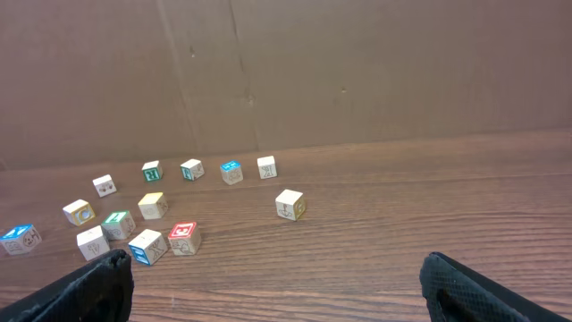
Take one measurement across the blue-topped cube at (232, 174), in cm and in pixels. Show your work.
Real size ≈ 4.1 cm
Edges: (228, 161), (235, 183)
Size in pixels = √((235 − 228)² + (183 − 161)²) = 23 px
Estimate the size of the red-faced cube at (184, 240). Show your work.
Real size ≈ 4.1 cm
Edges: (183, 223), (186, 255)
Size in pixels = √((186 − 183)² + (255 − 223)²) = 32 px
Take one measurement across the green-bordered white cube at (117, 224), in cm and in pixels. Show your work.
Real size ≈ 4.3 cm
Edges: (112, 212), (124, 238)
Size in pixels = √((124 − 112)² + (238 − 212)²) = 29 px
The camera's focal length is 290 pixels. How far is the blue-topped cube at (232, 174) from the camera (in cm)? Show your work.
Depth = focal length × real size ÷ size in pixels = 290 × 4.1 ÷ 23 = 51.7 cm
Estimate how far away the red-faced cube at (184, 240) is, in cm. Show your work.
Depth = focal length × real size ÷ size in pixels = 290 × 4.1 ÷ 32 = 37.2 cm
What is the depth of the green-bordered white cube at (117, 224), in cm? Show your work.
Depth = focal length × real size ÷ size in pixels = 290 × 4.3 ÷ 29 = 43.0 cm
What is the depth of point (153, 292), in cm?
32.8
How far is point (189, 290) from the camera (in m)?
0.323
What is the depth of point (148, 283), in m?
0.342
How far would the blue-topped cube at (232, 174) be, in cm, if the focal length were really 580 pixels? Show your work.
Depth = focal length × real size ÷ size in pixels = 580 × 4.1 ÷ 23 = 103.4 cm
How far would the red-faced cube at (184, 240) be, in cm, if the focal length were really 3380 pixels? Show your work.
Depth = focal length × real size ÷ size in pixels = 3380 × 4.1 ÷ 32 = 433.1 cm
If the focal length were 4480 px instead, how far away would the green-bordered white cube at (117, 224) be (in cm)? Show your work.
Depth = focal length × real size ÷ size in pixels = 4480 × 4.3 ÷ 29 = 664.3 cm
